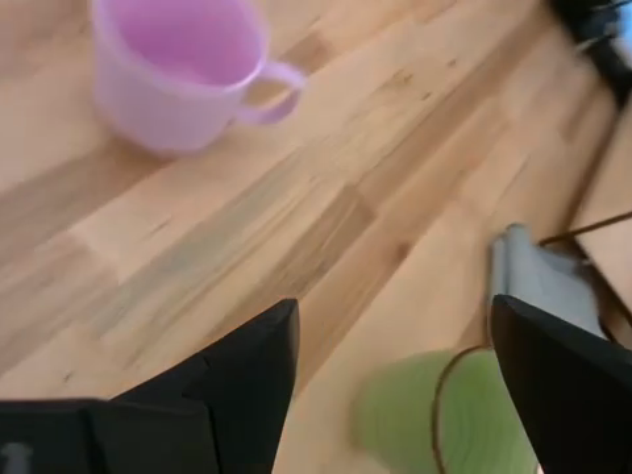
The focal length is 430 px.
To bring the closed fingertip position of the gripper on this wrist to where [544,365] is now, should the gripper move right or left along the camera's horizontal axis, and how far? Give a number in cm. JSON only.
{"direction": "right", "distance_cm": 2.4}

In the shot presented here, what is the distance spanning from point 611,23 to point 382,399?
72.1 cm

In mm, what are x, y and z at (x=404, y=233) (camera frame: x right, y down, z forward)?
(80, -3, 379)

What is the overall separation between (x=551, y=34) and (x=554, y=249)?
1.236 feet

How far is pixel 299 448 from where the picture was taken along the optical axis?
28.4cm

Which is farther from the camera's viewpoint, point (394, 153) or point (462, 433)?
point (394, 153)

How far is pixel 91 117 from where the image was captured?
0.933 feet

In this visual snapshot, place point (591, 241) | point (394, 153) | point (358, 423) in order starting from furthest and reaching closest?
1. point (591, 241)
2. point (394, 153)
3. point (358, 423)

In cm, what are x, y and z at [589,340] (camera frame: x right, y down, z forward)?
(5.0, 1.9, 7.3)

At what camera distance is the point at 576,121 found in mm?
592

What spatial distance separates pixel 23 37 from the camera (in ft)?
0.916

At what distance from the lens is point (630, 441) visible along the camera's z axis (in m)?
0.056

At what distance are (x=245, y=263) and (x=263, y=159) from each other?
84mm

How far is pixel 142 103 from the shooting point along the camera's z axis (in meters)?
0.235

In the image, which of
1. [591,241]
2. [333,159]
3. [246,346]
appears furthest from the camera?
[591,241]

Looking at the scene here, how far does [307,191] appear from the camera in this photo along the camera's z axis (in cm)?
34.4

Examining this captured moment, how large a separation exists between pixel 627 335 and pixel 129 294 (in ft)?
1.760

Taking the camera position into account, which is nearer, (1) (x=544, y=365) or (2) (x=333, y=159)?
(1) (x=544, y=365)

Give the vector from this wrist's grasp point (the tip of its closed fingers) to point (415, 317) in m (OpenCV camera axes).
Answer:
(0.065, 0.049, 0.250)

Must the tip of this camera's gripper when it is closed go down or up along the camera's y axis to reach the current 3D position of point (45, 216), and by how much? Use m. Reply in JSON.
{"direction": "up", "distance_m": 0.032}

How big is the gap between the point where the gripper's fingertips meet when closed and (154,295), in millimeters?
202

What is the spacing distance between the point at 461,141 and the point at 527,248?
0.439 feet

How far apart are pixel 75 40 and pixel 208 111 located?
0.125 meters

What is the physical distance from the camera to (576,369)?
68 mm

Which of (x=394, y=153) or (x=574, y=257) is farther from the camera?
(x=574, y=257)

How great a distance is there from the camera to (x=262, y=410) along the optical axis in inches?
3.06

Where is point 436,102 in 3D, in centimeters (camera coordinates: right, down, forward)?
(13.1, -14.6, 45.2)
